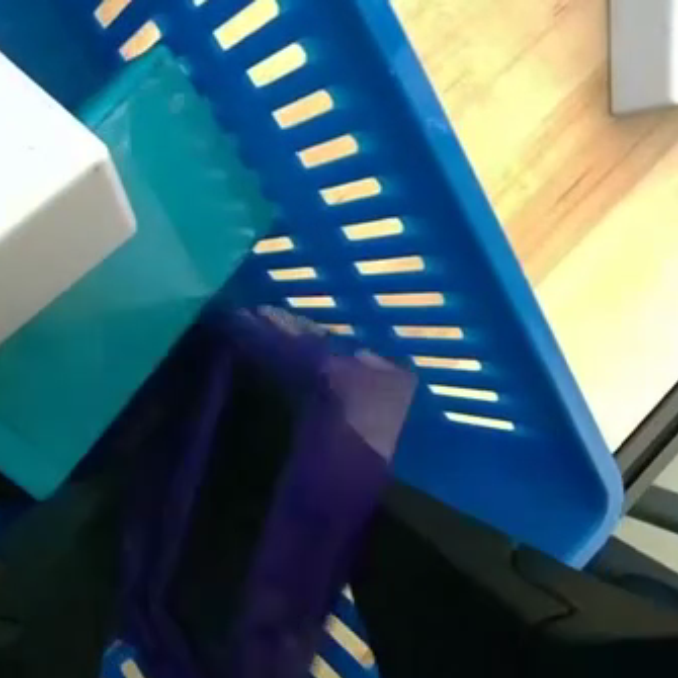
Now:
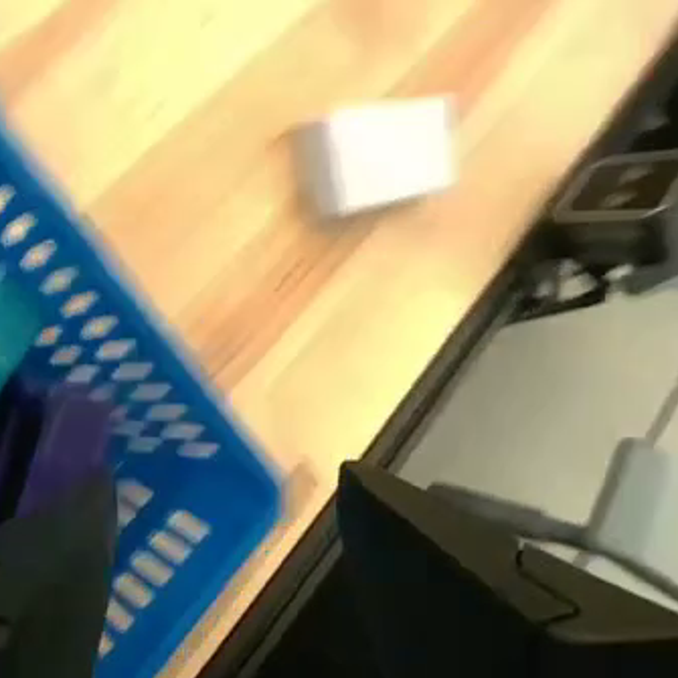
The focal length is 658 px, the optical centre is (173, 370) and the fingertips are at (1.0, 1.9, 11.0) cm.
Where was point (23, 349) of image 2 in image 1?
[237, 258]
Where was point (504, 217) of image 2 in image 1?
out of view
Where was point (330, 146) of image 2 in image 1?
[666, 8]
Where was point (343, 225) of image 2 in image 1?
[651, 124]
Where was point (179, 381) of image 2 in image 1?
[497, 329]
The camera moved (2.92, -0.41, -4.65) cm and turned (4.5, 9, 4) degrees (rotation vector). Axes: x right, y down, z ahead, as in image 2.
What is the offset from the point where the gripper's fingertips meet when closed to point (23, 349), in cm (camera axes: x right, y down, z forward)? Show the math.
In image 1: (237, 258)
Lens distortion: small
Without the rotation = (237, 258) rotated by (-4.5, -9, -4) degrees = (127, 310)
Disparity in x = 127 − 23 = 104 px
Pixels from centre = 127 − 173 = -46 px
Depth = (focal length × move right − pixels from centre × move ahead) ÷ disparity = (658 × 2.92 − (-46) × (-4.65)) ÷ 104 = (1921.36 − 213.9) ÷ 104 = 1707.46 ÷ 104 = 16.4 cm
Right of the camera = (x − centre x) × depth ÷ focal length = (23 − 173) × 16.4 ÷ 658 = -3.7 cm
Down from the camera = (y − centre y) × depth ÷ focal length = (349 − 370) × 16.4 ÷ 658 = -0.5 cm
Offset = (right, down, depth) − fingertips = (-3.7, -0.5, 16.4) − (1.0, 1.9, 11.0) = (-4.7, -2.4, 5.4) cm
Between the fingers? no
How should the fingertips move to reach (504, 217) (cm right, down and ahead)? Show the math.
In image 1: out of view, so can't triangulate
Estimated depth ≈ 31.0 cm
Right of the camera ≈ 15.8 cm
Down from the camera ≈ -7.3 cm
Offset = (right, down, depth) − fingertips = (15.8, -7.3, 31.0) − (1.0, 1.9, 11.0) = (14.8, -9.2, 20.0) cm
Between the fingers? no
